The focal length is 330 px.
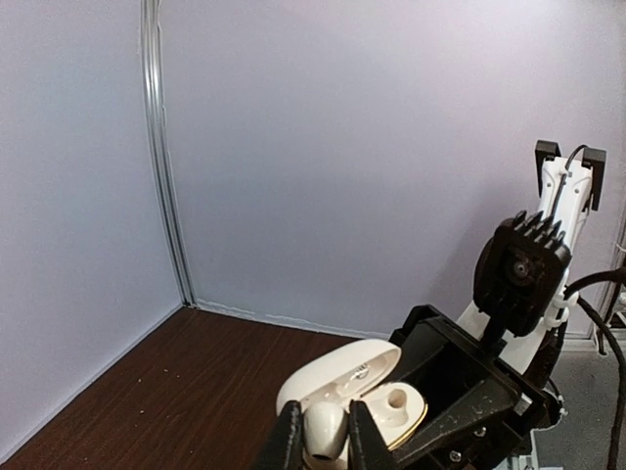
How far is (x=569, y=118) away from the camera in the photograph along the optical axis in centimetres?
43.7

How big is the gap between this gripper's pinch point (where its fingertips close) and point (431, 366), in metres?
0.085

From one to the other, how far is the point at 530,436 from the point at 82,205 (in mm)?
886

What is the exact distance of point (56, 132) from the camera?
18.05 inches

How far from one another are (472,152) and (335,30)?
13.13 inches

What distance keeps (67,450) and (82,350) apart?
0.225 meters

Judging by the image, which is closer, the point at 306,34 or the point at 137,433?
the point at 137,433

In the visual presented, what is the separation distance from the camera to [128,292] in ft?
2.185

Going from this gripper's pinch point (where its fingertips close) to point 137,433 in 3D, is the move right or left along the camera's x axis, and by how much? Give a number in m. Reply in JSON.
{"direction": "left", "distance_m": 0.303}

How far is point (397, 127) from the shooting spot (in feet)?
1.812

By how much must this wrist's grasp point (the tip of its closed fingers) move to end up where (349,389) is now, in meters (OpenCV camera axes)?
(0.009, 0.001, 0.023)

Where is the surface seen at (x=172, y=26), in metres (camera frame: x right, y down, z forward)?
(-0.352, -0.514, 0.608)

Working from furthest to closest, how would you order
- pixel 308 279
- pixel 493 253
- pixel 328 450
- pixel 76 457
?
pixel 308 279
pixel 76 457
pixel 493 253
pixel 328 450

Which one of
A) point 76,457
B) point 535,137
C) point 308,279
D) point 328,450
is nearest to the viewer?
point 328,450

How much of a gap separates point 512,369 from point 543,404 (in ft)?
0.090

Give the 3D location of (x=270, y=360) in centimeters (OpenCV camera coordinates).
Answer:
(-9.9, 22.3, 60.5)

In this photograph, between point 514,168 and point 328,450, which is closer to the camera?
point 328,450

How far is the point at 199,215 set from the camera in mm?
765

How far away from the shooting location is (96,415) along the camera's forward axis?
444mm

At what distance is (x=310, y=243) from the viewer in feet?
2.265

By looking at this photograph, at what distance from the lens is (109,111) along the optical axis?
22.52 inches

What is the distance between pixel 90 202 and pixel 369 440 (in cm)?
70.0

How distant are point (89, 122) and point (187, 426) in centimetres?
60.6

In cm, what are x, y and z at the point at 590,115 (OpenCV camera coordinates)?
(47.6, -23.0, 41.9)

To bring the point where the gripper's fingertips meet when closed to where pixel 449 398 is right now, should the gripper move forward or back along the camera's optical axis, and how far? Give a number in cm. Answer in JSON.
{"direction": "forward", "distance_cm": 6.3}

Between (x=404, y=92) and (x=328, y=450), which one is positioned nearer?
(x=328, y=450)

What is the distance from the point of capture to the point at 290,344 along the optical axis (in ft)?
2.141
